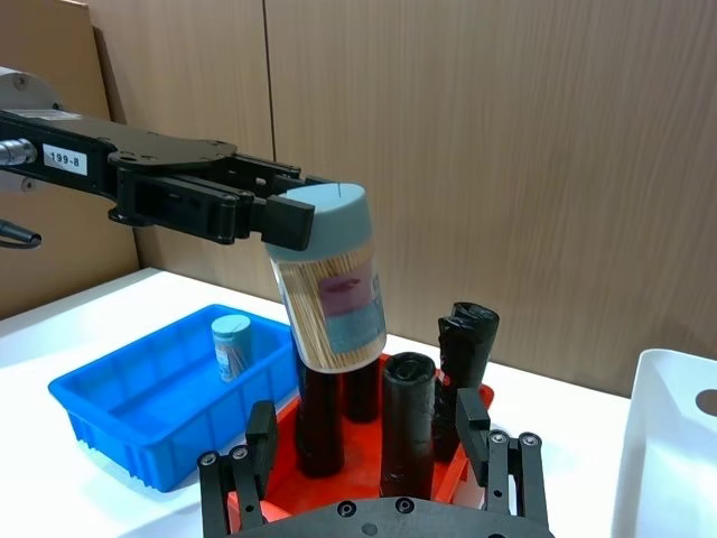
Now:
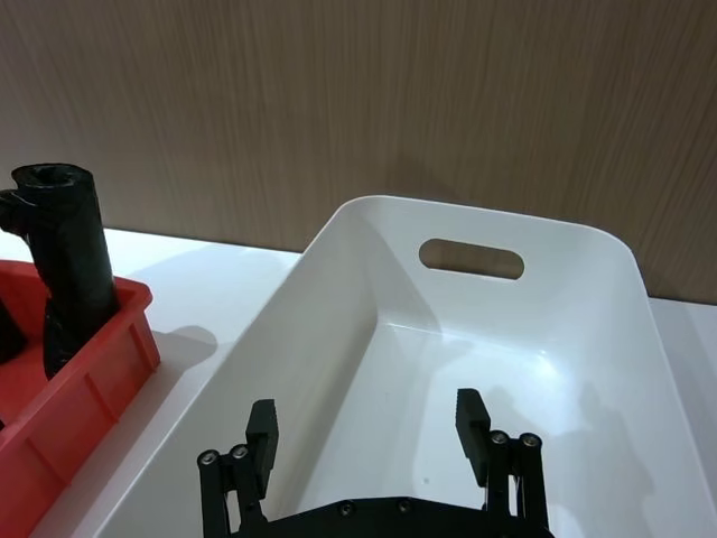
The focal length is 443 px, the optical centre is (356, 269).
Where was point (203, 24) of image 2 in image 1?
[526, 218]
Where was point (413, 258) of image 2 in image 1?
[691, 403]
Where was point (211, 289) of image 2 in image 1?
hidden
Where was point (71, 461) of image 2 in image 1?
[452, 499]
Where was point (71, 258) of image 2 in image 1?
[475, 363]
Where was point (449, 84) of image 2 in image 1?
out of view
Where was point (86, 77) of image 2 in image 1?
[424, 239]
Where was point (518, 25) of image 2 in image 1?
out of view
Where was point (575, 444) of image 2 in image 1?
out of view
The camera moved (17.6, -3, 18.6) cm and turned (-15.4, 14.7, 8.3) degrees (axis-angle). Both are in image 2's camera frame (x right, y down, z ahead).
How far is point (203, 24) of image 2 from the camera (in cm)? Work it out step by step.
Same point in image 1: (526, 218)
Lens distortion: small
With the camera's turn undone = (526, 218) rotated by (15.4, -14.7, -8.3) degrees = (395, 81)
Shift in x = 395 - 203 = 192 px
Pixels from centre = 395 - 356 = 39 px
Depth = (focal length × move right - pixels from centre × move ahead) / shift = (443 × 17.6 - 39 × 18.6) / 192 = (7796.8 - 725.4) / 192 = 7071.4 / 192 = 36.8 cm
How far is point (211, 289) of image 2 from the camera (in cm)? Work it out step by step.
Same point in image 1: hidden, so can't triangulate
Depth by eye ≈ 43.3 cm
